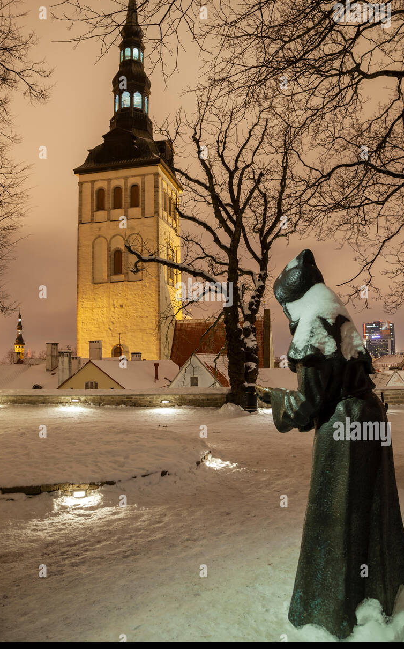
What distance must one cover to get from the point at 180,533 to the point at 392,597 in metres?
2.69

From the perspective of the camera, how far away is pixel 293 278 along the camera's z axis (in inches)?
116

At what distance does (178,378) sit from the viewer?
26.1m

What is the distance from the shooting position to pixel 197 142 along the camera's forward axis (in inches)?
734

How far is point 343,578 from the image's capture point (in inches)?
102

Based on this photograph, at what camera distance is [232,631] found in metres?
2.90

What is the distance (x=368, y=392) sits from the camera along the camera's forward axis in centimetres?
276

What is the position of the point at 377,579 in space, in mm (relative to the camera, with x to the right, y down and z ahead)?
(1028, 1490, 2640)

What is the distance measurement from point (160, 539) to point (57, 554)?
1.02m

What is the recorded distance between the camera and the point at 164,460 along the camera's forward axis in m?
7.58

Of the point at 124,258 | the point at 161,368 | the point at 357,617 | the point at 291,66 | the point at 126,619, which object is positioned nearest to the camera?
the point at 357,617

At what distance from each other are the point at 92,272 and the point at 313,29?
42836 millimetres

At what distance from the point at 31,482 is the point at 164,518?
6.88 feet

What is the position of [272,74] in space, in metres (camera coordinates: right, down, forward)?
(0.75, -2.68, 4.75)

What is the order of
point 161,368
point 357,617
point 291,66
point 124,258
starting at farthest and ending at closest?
point 124,258
point 161,368
point 291,66
point 357,617

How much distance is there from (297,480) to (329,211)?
444cm

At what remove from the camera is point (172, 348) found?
38.0 metres

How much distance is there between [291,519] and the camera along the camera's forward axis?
510 centimetres

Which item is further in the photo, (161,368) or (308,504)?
(161,368)

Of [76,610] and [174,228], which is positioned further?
[174,228]

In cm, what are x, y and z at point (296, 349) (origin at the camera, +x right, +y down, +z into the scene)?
(58, 15, 274)

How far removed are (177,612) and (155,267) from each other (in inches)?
1589

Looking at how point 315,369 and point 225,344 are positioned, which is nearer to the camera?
point 315,369
